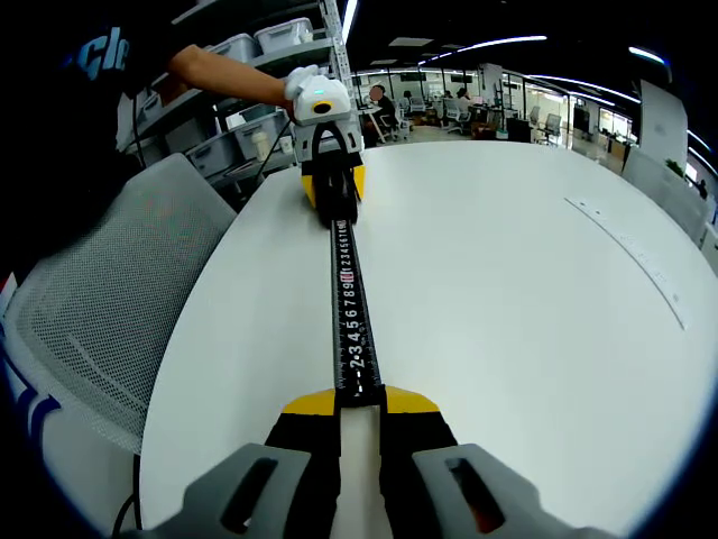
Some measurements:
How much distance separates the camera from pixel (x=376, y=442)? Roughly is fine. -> Depth: 11 centimeters.
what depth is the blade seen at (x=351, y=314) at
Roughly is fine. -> The depth is 17 centimeters.
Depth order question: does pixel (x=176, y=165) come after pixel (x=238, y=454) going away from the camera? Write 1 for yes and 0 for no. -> 1
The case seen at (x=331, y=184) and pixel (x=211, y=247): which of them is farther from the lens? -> That's pixel (x=211, y=247).
